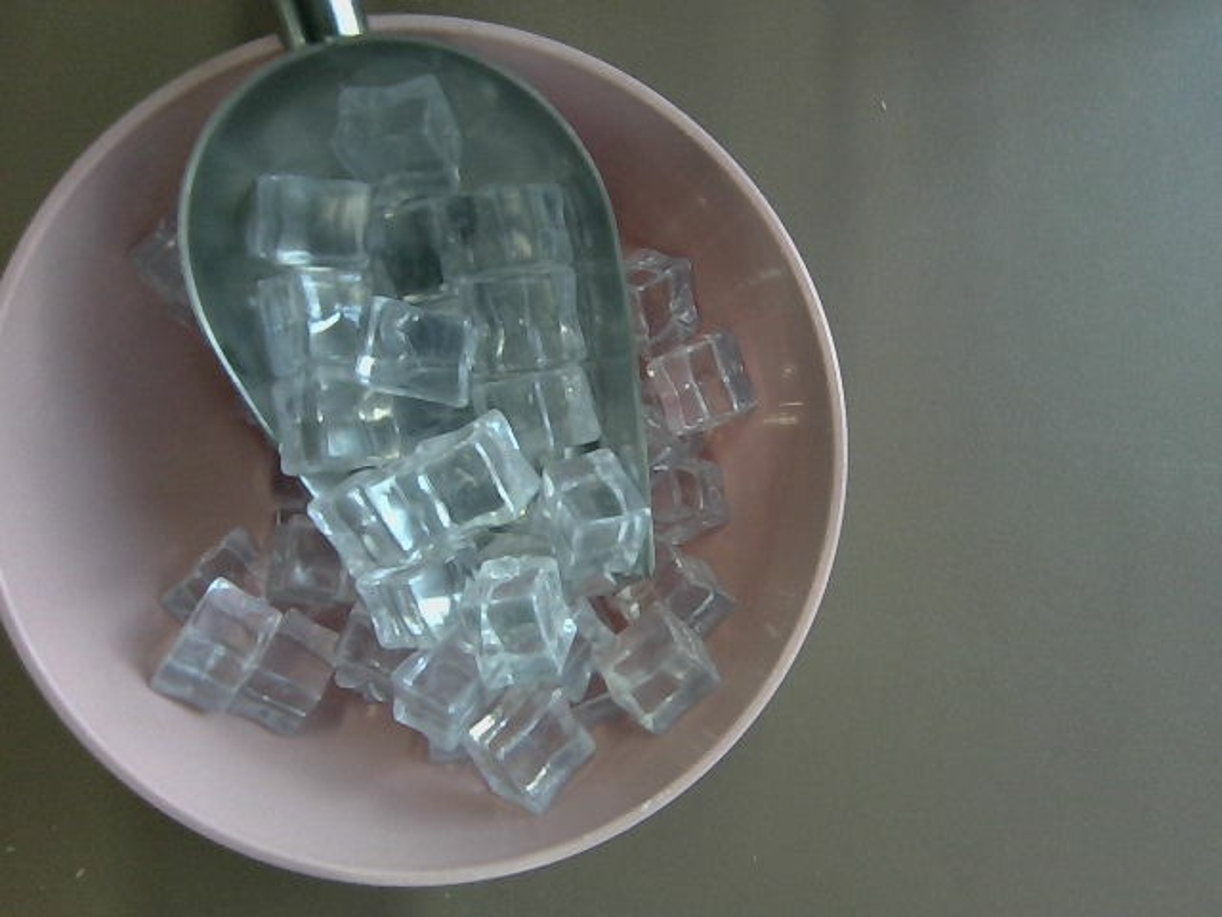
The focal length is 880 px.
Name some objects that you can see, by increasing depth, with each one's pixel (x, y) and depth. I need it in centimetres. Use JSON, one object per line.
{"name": "metal scoop", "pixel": [283, 119], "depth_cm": 19.6}
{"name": "clear ice cube", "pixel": [424, 354], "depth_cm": 20.5}
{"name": "clear ice cube", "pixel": [407, 130], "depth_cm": 20.5}
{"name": "clear ice cube", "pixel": [294, 220], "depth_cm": 20.7}
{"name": "clear ice cube", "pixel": [600, 524], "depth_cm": 21.1}
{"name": "clear ice cube", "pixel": [524, 627], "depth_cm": 21.3}
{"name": "clear ice cube", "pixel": [527, 319], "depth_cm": 21.6}
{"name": "clear ice cube", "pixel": [550, 411], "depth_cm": 21.7}
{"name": "clear ice cube", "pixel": [415, 604], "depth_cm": 21.7}
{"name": "clear ice cube", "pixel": [438, 692], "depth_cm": 22.4}
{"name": "clear ice cube", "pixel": [529, 744], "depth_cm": 22.7}
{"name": "clear ice cube", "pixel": [655, 667], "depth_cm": 23.0}
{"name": "clear ice cube", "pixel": [230, 629], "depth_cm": 23.1}
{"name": "clear ice cube", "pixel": [294, 669], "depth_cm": 23.9}
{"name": "pink bowl", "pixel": [128, 451], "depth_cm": 24.0}
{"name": "clear ice cube", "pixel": [363, 665], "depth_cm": 24.3}
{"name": "clear ice cube", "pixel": [235, 558], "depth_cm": 25.1}
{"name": "clear ice cube", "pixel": [659, 285], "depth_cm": 25.2}
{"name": "clear ice cube", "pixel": [701, 383], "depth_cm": 25.4}
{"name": "clear ice cube", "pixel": [688, 499], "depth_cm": 26.2}

